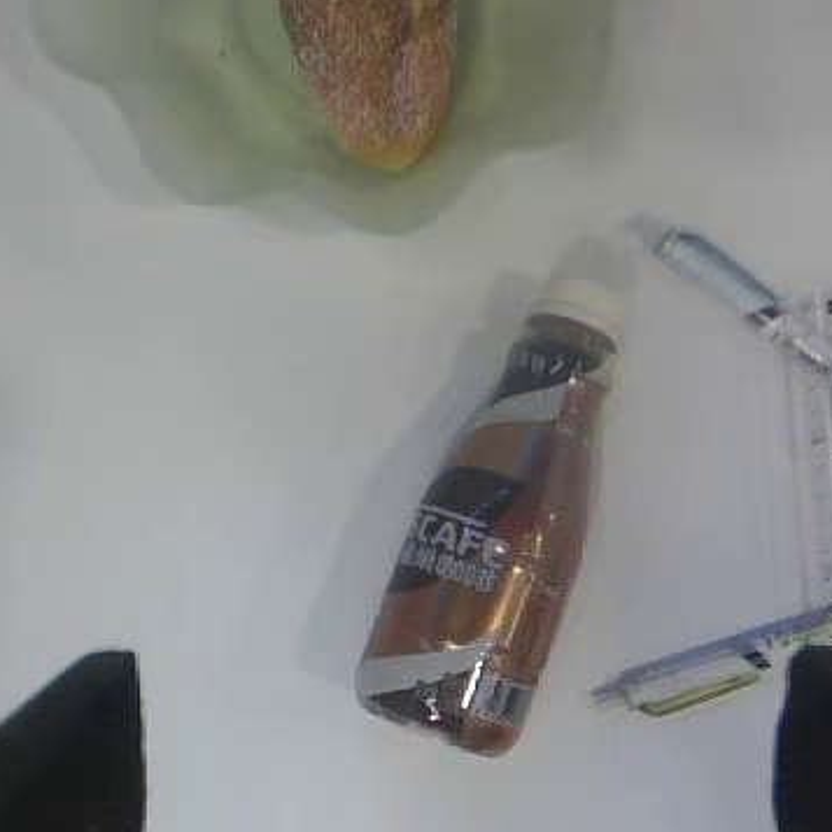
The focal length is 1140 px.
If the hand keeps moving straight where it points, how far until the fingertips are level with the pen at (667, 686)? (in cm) approx. 24.8 centimetres
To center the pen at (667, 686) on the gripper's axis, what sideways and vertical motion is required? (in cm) right by 7.7 centimetres, then down by 15.9 centimetres
